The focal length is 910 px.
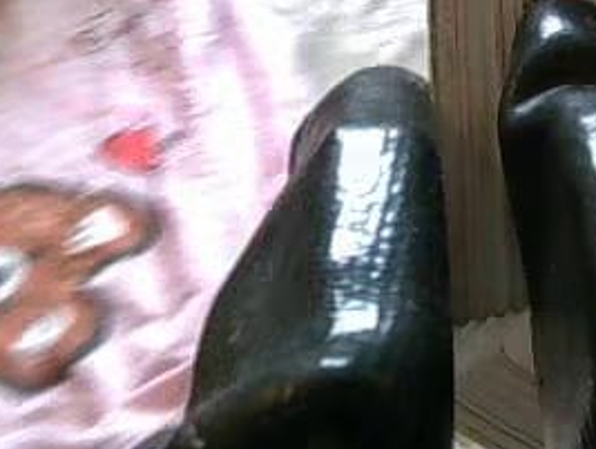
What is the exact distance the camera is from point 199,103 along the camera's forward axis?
2.615 ft

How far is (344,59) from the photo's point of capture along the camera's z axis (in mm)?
857

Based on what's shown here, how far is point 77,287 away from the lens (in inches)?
26.85

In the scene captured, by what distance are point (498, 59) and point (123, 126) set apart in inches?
29.76

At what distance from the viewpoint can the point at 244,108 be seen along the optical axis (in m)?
0.780

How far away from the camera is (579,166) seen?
0.214 ft

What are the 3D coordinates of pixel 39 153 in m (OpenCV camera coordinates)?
(-0.222, -0.064, 0.816)

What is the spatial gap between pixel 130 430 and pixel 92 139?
365 millimetres

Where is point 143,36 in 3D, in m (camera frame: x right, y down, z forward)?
(-0.152, -0.187, 0.909)

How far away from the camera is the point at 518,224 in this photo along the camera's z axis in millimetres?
74

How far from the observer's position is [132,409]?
553mm

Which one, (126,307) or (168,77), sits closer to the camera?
(126,307)

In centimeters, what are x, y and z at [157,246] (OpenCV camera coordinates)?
(-10.2, 1.5, 69.0)

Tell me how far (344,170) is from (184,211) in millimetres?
644

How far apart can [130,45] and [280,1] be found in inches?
6.56

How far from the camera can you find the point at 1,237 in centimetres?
73.7

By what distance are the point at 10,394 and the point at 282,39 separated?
395 mm

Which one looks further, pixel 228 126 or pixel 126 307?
pixel 228 126

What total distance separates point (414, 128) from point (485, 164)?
12 mm

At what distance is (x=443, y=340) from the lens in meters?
0.063
